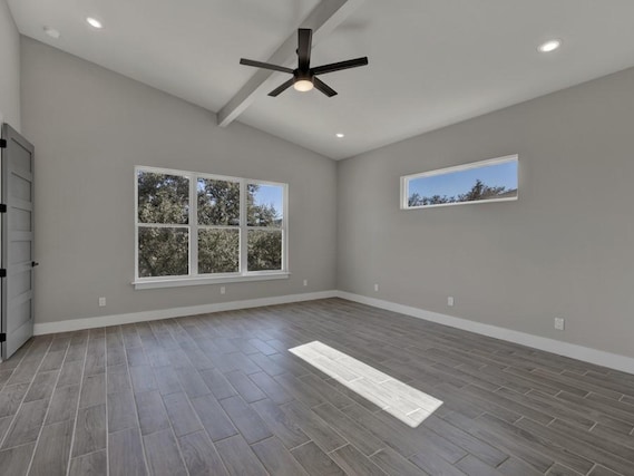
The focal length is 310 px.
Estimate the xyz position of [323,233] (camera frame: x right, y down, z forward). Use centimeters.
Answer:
(13, -9, 660)

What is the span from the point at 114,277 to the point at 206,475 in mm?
3587

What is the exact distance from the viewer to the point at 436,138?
4.95 m

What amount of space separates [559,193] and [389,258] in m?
2.60

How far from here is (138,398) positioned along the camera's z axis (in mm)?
2415

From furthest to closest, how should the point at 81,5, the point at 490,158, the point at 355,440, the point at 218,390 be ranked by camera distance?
the point at 490,158 > the point at 81,5 > the point at 218,390 > the point at 355,440

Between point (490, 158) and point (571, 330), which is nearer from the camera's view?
point (571, 330)

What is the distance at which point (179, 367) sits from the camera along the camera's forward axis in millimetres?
2999

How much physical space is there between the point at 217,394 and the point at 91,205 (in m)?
3.29

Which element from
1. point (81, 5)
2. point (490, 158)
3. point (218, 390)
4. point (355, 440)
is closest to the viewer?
point (355, 440)

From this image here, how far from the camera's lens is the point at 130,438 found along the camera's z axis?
193cm

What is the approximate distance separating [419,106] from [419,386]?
3.39 metres

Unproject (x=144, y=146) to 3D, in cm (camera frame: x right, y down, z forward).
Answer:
(-257, -136, 455)

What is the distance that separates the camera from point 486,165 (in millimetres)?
4445

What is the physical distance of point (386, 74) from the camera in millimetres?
3600

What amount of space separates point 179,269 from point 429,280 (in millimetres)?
3966

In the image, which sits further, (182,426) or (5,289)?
(5,289)

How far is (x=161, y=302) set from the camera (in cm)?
470

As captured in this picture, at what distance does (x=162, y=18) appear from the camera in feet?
10.3

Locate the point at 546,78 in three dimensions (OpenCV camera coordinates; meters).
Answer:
(2.41, -1.68, 3.45)

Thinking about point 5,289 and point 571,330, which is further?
point 571,330

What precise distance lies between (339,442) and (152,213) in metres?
4.14

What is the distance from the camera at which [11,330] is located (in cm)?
310
